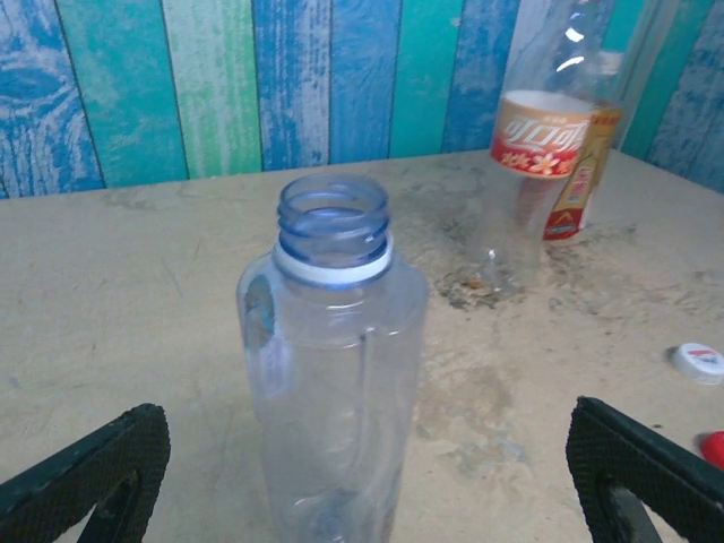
1. The spot at (126, 334) from the uncapped bluish bottle near (333, 373), distance?
Roughly 10.3 inches.
2. Is it the uncapped bluish bottle near (333, 373) or the spot at (206, 345) that's closer to the camera?
Closer: the uncapped bluish bottle near (333, 373)
3. Who is nearer to the camera, the spot at (458, 244) or the spot at (343, 86)?
The spot at (458, 244) is closest.
4. I'm trying to tell which is farther from the camera, the spot at (337, 103) or the spot at (178, 468).
I think the spot at (337, 103).
5. Of the two, the spot at (464, 454) and the spot at (126, 334), which is closest to the camera?
Going with the spot at (464, 454).
6. What's the straight distance from the spot at (178, 468) over to the spot at (337, 103)?
Estimated: 19.2 inches.
